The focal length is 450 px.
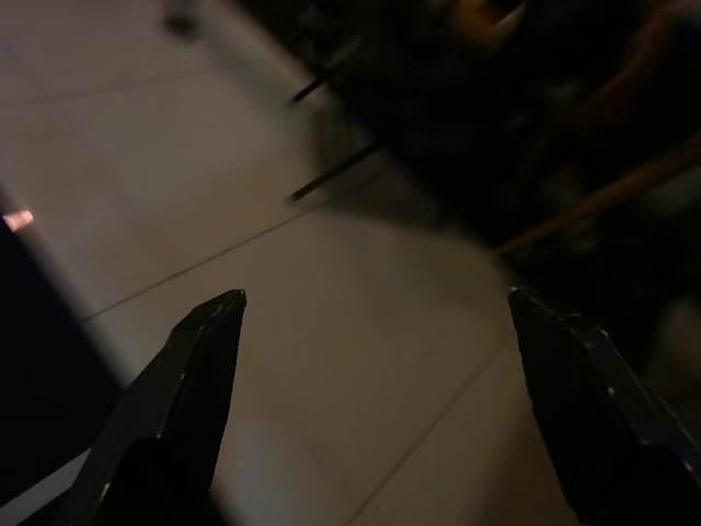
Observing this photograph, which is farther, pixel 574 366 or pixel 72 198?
pixel 72 198

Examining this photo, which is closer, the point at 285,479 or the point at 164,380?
the point at 164,380

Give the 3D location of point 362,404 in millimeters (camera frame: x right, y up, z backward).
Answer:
(16, -286, -875)

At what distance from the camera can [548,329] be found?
9.3 centimetres

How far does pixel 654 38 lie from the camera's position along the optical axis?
0.868m

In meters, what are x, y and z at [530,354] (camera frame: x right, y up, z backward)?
(0.040, -0.021, -0.100)

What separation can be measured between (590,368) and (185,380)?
0.222 ft

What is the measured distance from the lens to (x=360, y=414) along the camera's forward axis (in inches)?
34.12

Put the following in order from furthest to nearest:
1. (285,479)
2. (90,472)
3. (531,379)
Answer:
(285,479), (531,379), (90,472)

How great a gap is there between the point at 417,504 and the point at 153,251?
2.315ft

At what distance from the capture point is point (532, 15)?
898mm

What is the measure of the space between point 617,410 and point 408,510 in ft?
2.847

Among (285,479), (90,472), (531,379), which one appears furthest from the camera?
(285,479)

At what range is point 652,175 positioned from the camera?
2.706 ft

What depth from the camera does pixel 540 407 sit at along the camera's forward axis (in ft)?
0.297

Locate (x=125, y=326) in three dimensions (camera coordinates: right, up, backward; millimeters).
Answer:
(-416, -120, -803)

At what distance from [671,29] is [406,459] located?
0.977 m

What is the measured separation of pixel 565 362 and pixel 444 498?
2.899ft

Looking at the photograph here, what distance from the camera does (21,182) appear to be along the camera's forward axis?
870 millimetres

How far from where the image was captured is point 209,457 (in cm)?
8.0

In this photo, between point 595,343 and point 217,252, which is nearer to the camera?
point 595,343

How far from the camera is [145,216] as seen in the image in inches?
36.12
